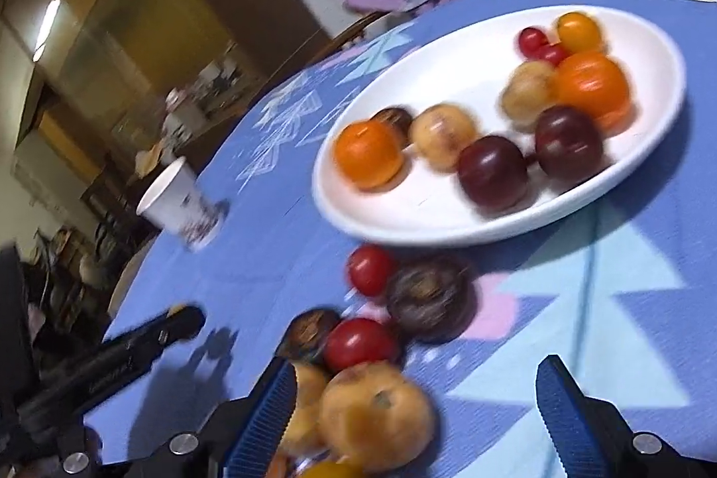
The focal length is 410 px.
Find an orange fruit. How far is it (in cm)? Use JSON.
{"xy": [369, 156], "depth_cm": 25.3}
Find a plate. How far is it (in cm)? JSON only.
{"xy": [465, 69], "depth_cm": 32.8}
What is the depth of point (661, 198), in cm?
17.5
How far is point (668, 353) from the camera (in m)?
0.133
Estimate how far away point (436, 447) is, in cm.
15.7
